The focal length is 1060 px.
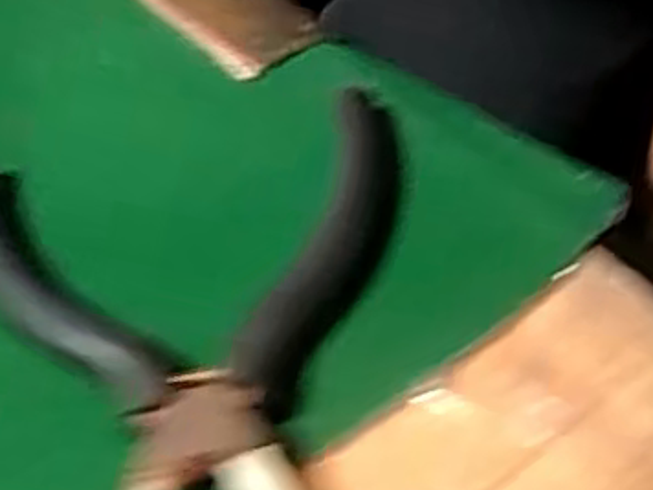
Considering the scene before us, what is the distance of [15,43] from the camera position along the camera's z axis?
30.9 cm

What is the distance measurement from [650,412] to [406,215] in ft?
0.253

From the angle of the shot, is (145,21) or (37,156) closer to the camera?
(37,156)

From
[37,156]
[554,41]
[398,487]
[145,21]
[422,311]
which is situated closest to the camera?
[398,487]

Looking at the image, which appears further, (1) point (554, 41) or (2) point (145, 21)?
(1) point (554, 41)

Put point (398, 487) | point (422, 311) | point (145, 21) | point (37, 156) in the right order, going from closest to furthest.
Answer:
point (398, 487), point (422, 311), point (37, 156), point (145, 21)

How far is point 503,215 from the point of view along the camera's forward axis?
0.836 ft

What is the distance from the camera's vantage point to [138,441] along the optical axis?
0.210 m

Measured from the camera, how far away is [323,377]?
22.9cm

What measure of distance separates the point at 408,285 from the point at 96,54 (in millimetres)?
119

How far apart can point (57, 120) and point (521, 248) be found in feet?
0.414

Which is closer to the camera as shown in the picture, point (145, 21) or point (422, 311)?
point (422, 311)

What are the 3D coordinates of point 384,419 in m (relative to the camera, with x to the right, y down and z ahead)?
(0.012, 0.037, 0.222)

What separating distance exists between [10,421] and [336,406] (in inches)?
2.63

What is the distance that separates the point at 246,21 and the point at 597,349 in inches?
5.54

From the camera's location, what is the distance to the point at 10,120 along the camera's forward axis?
28.5 centimetres

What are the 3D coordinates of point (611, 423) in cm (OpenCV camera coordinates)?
(6.1, 3.8, 21.8)

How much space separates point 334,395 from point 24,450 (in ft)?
0.208

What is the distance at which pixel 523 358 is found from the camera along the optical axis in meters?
0.230

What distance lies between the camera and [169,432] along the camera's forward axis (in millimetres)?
210

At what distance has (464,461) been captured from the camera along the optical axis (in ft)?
0.708

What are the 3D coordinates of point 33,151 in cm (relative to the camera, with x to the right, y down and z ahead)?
(-7.3, -2.4, 27.9)

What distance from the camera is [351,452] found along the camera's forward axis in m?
0.218
